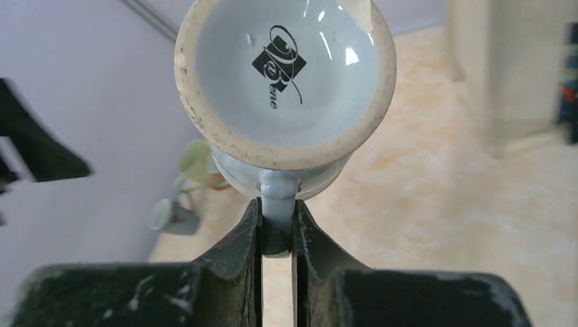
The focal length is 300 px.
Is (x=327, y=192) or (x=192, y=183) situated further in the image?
(x=192, y=183)

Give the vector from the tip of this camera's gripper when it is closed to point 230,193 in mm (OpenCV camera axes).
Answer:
(-125, 42, 499)

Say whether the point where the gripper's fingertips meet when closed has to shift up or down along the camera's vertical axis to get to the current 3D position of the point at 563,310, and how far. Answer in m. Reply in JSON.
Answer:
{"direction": "down", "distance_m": 0.108}

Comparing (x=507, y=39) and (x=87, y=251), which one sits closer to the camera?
(x=507, y=39)

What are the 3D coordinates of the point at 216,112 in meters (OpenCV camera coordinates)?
(-0.024, -0.018, 0.098)

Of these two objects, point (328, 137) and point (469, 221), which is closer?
point (328, 137)

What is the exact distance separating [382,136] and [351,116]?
38.3 centimetres

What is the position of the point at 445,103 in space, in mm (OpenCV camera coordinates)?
(224, -89, 420)

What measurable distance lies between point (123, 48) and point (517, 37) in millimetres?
797

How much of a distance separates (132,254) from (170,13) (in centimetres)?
63.3

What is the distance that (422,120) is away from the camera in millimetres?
430

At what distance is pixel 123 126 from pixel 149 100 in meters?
0.098

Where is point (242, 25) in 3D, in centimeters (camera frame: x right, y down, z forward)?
(-1.6, -4.9, 10.4)

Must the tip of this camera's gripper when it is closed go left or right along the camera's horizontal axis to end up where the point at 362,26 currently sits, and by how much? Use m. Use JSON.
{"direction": "right", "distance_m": 0.030}

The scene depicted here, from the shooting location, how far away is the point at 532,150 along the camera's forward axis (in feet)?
1.066

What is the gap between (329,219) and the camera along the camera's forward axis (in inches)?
17.95

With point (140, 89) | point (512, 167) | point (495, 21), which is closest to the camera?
point (495, 21)

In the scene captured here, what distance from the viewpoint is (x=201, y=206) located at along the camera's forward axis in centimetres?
70.1

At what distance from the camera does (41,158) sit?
0.267 metres

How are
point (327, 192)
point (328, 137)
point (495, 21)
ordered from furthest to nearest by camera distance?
point (327, 192), point (495, 21), point (328, 137)

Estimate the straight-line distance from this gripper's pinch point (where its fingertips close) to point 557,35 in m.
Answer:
0.255

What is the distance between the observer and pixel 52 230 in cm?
64.6

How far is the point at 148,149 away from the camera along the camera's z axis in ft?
2.578

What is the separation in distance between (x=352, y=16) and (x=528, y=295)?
1.047 feet

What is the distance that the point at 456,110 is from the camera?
15.87 inches

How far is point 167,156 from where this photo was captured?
0.820 m

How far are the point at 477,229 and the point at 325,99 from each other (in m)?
0.308
